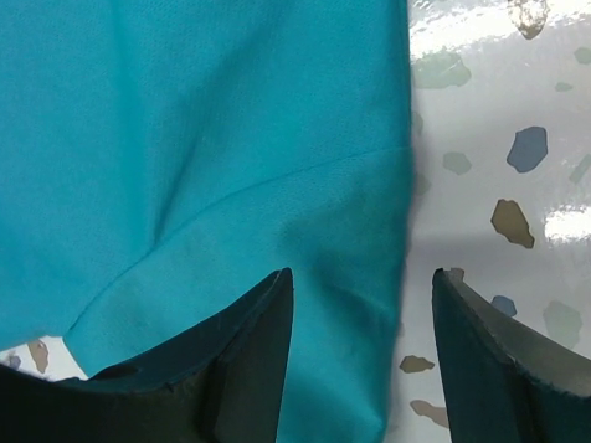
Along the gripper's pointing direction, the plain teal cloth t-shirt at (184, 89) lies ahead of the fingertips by 69 mm.
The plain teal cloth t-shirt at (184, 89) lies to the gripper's left.
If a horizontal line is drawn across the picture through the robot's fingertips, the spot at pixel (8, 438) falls below it.
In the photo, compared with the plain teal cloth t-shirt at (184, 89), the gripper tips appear lower.
